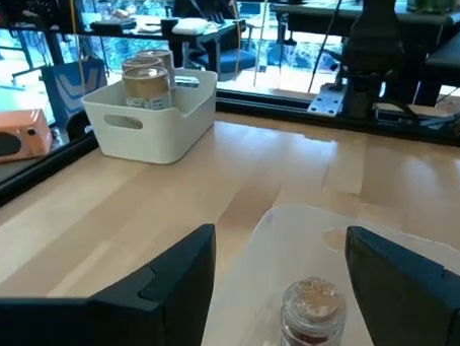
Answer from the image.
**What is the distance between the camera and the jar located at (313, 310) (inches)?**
7.5 in.

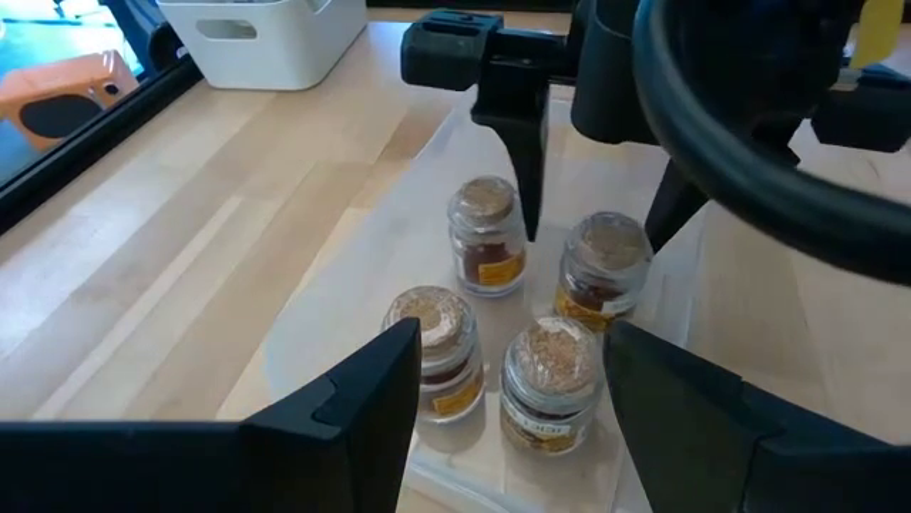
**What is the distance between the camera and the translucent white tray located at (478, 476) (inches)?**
7.9 in.

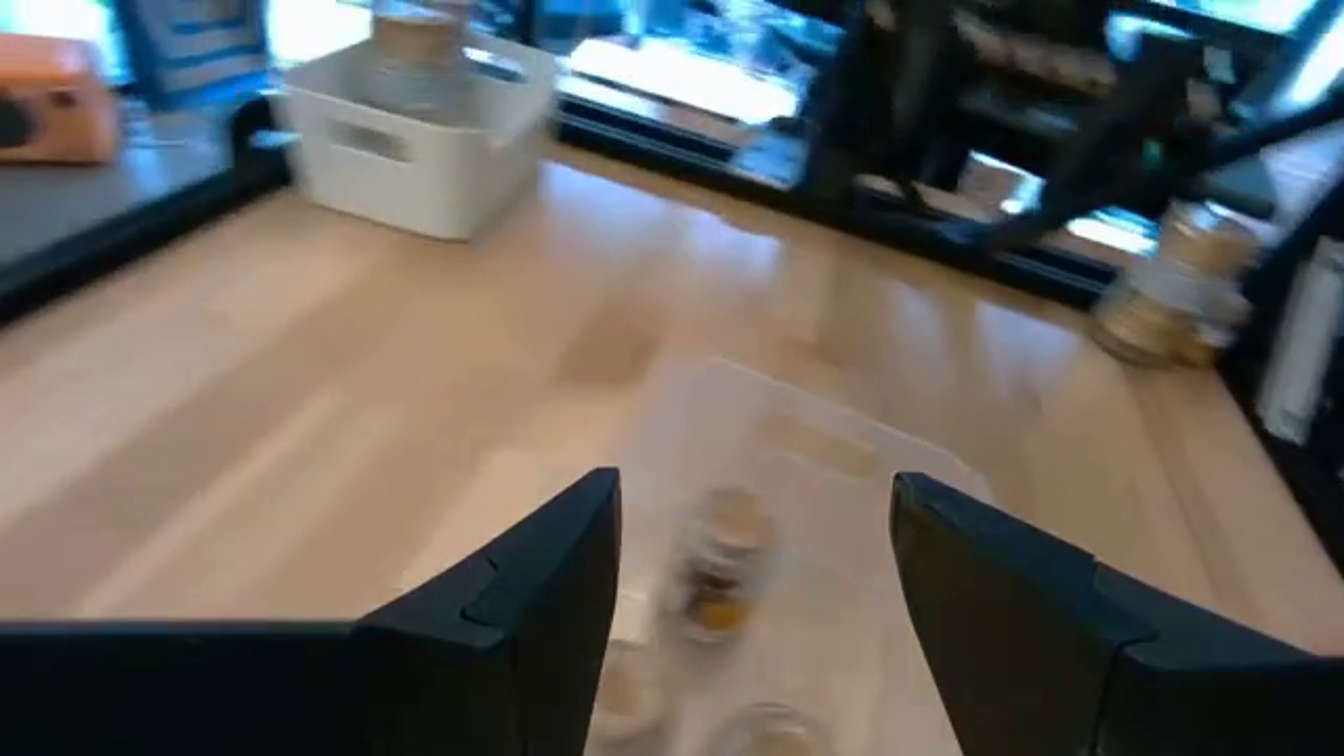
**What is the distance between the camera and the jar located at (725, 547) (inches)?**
9.6 in.

